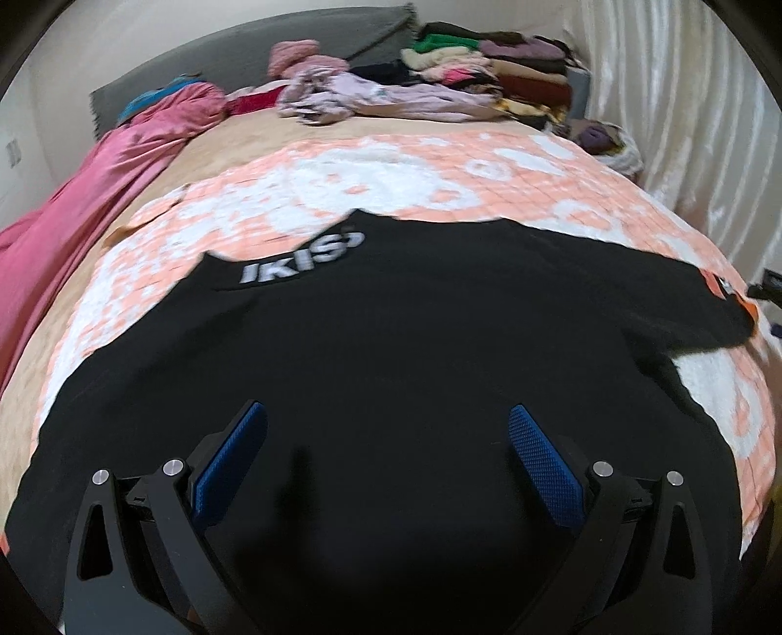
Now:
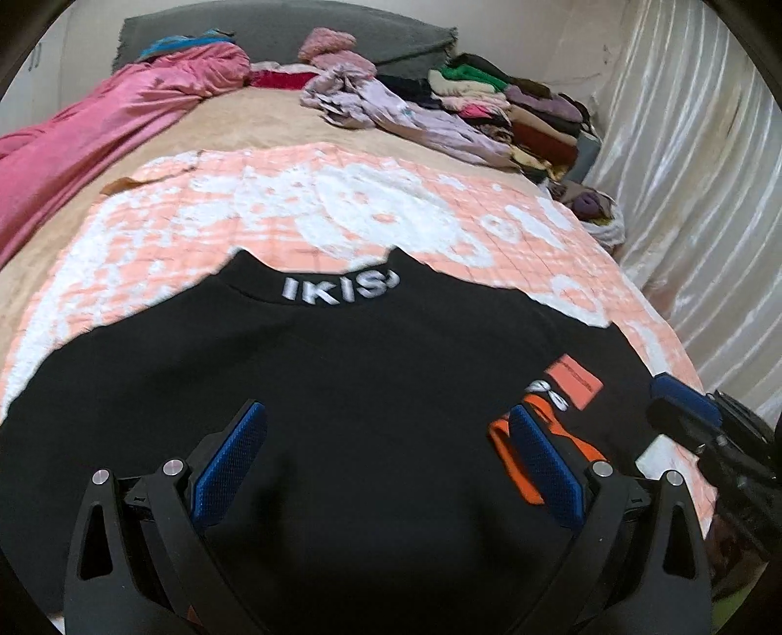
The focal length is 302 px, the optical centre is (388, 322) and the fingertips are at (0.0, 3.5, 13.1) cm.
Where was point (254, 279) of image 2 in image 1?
[218, 274]
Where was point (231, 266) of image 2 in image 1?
[198, 268]
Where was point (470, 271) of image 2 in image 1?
[452, 214]
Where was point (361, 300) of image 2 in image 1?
[320, 265]
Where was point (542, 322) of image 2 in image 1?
[540, 245]
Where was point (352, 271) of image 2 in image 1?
[306, 242]
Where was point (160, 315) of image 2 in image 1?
[145, 324]
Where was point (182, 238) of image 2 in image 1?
[169, 261]
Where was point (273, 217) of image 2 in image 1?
[247, 219]
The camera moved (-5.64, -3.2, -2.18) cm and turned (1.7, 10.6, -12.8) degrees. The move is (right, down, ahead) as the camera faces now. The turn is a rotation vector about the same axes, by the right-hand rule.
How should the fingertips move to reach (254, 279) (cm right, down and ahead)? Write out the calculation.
In image 1: (218, 274)
Lens distortion: too large to triangulate
Depth by eye ≈ 19.4 cm
Right of the camera ≈ -9.4 cm
Down from the camera ≈ -3.0 cm
From the fingertips = (right, down, depth) - fingertips = (-9.4, -3.0, 19.4) - (0.0, 3.5, 13.1) = (-9.4, -6.5, 6.3) cm
Would closing now pinch that exact spot? no
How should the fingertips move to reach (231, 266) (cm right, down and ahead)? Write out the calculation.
In image 1: (198, 268)
Lens distortion: too large to triangulate
Depth by eye ≈ 19.0 cm
Right of the camera ≈ -11.1 cm
Down from the camera ≈ -3.9 cm
From the fingertips = (right, down, depth) - fingertips = (-11.1, -3.9, 19.0) - (0.0, 3.5, 13.1) = (-11.1, -7.4, 5.9) cm
Would closing now pinch that exact spot? no
